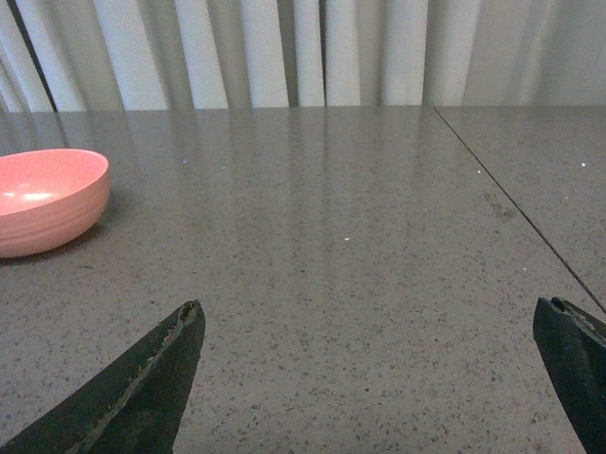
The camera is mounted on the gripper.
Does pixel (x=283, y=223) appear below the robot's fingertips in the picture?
No.

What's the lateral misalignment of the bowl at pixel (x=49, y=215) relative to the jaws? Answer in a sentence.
In the left-right direction, the bowl at pixel (x=49, y=215) is displaced from the claw by 215 millimeters to the left.

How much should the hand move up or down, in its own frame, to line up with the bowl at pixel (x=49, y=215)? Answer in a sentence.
The gripper's vertical error to the bowl at pixel (x=49, y=215), expressed in its own frame, is 81 millimeters down.

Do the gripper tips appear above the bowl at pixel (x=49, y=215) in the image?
No.

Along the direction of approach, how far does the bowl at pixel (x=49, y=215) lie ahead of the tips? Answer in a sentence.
The bowl at pixel (x=49, y=215) lies ahead of the gripper tips, along the gripper axis, by 188 millimeters.

